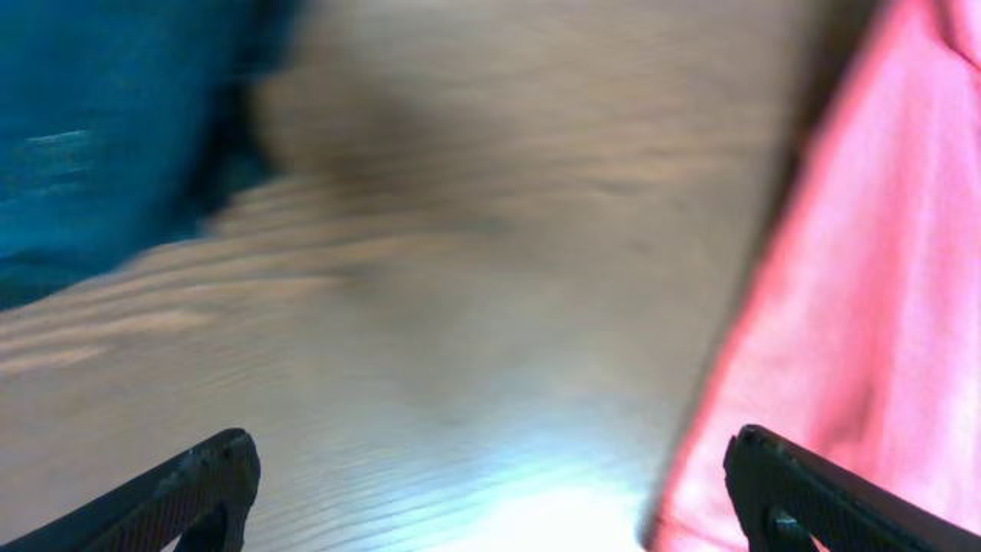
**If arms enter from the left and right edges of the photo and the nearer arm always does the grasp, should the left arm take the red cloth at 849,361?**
no

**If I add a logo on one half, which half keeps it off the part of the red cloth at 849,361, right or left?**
left

